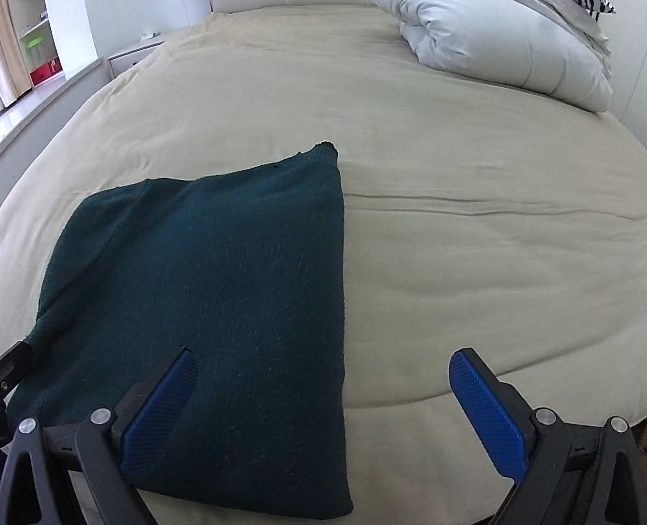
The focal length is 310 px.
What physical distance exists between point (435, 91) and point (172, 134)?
1.515ft

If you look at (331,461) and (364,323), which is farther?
(364,323)

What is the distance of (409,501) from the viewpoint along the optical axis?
0.14m

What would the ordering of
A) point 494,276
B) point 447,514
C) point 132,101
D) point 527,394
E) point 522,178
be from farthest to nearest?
point 132,101 > point 522,178 > point 494,276 > point 527,394 > point 447,514

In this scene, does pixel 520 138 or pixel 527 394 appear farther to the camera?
pixel 520 138

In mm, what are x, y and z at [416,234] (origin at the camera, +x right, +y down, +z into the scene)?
(83, -25, 263)

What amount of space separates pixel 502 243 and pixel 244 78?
0.52 meters

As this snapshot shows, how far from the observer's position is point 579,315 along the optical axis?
8.50 inches

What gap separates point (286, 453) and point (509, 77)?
2.757 ft

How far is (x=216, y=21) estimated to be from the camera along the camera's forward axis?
1.10 m

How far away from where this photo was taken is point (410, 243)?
0.26 metres

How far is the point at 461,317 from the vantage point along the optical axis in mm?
216

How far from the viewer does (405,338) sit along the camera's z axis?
206mm

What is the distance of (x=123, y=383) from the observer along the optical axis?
0.477ft

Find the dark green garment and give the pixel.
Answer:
[212, 302]

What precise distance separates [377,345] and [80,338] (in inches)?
8.27

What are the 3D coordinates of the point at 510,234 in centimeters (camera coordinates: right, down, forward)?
(19.0, -2.9, 26.9)

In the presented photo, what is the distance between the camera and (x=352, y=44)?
0.70 meters
